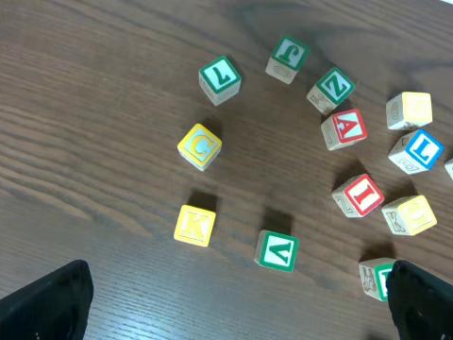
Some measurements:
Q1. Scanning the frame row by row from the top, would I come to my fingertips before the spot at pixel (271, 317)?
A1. Yes.

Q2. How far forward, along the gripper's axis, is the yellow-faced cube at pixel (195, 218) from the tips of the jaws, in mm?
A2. 147 millimeters ahead.

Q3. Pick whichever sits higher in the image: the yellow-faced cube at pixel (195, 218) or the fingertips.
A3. The yellow-faced cube at pixel (195, 218) is higher in the image.

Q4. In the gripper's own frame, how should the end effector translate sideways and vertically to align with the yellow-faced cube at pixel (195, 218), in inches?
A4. Aligning the claw with the yellow-faced cube at pixel (195, 218) in the gripper's own frame takes 1.4 inches to the left and 3.2 inches down.

